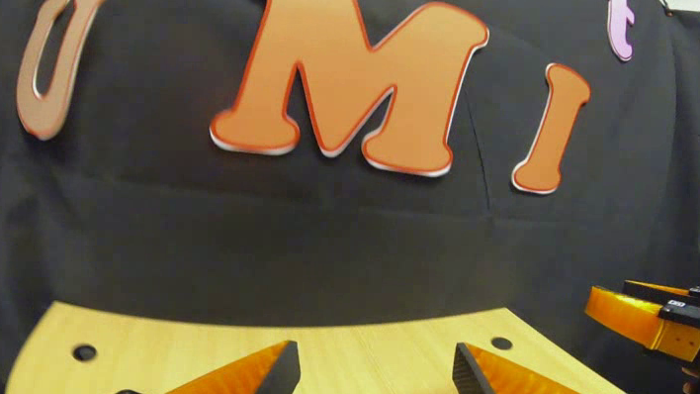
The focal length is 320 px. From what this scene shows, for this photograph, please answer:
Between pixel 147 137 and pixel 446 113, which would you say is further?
pixel 446 113

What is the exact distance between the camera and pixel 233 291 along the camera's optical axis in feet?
1.685

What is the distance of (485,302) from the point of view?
0.725 metres

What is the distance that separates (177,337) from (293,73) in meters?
0.595

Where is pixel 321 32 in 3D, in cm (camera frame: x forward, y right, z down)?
(35.7, -4.2, -24.1)

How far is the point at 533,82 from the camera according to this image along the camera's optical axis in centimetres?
46.7

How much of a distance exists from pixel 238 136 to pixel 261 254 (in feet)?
0.713

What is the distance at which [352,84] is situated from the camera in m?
0.399

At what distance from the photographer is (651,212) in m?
0.653

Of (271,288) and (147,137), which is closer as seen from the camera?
(147,137)

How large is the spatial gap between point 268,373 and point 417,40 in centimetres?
45.6

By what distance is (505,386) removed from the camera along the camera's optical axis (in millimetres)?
85

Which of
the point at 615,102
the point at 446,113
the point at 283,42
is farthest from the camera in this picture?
the point at 615,102

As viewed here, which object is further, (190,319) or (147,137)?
(190,319)

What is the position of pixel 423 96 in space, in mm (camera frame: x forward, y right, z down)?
(432, 104, -168)

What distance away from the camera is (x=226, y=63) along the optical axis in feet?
1.154

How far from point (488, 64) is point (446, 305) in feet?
1.924

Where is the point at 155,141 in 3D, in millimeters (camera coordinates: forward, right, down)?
(371, -268, -90)

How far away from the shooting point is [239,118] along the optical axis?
1.251ft

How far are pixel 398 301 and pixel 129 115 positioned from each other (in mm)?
623

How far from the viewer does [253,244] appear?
0.476 metres

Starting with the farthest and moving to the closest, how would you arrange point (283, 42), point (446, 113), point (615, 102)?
point (615, 102) > point (446, 113) > point (283, 42)

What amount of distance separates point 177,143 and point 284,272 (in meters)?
0.293
